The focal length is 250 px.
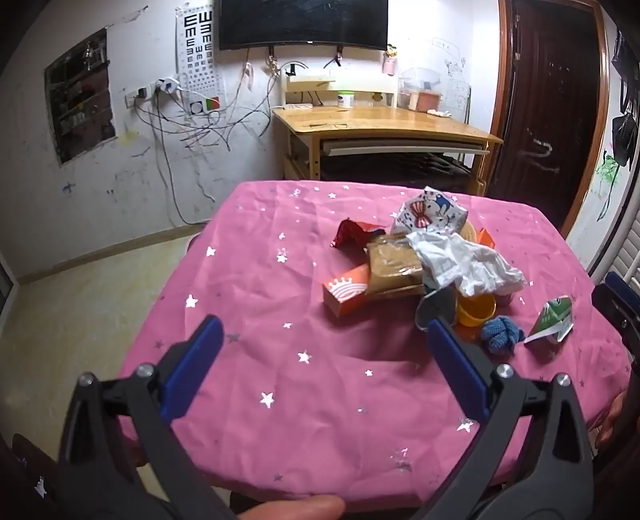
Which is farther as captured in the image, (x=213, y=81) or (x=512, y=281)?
(x=213, y=81)

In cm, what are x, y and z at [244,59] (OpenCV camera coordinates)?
(-42.3, -103.3, 97.2)

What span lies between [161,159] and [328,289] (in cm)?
148.2

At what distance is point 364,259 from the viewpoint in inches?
9.77

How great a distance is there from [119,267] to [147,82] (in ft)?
3.956

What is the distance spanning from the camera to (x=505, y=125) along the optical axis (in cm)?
130.5

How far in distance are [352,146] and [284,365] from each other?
32.86 inches

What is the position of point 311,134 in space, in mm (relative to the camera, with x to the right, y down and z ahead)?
(-41, -381, 731)

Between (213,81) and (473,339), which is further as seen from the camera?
(213,81)

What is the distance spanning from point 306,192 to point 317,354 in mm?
250

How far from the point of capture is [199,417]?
0.124 meters

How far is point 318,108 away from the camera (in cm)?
115.5

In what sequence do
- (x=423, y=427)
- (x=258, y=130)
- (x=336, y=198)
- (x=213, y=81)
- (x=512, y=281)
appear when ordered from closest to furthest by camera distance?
(x=423, y=427) → (x=512, y=281) → (x=336, y=198) → (x=213, y=81) → (x=258, y=130)

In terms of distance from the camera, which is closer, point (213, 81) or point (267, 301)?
point (267, 301)

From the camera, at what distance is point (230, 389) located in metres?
0.144

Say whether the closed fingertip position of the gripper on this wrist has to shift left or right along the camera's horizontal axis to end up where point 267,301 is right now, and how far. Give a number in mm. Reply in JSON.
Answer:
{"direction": "left", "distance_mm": 48}

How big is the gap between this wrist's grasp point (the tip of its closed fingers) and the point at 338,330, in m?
0.060

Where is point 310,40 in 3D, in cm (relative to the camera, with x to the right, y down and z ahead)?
(-7.2, -113.2, 95.3)

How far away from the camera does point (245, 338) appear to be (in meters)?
0.177

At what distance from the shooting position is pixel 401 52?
3.738ft

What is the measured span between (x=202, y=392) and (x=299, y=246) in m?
0.173

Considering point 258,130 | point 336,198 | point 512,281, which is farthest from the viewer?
point 258,130

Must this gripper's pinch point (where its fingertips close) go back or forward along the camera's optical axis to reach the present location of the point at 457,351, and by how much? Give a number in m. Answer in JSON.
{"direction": "back", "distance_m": 0.049}

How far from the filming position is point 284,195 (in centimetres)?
35.1

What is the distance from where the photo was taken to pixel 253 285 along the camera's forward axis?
0.220 m

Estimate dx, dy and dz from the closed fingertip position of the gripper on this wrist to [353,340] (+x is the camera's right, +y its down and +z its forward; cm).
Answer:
(2.2, 3.2, 4.7)

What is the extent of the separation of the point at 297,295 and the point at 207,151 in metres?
1.360
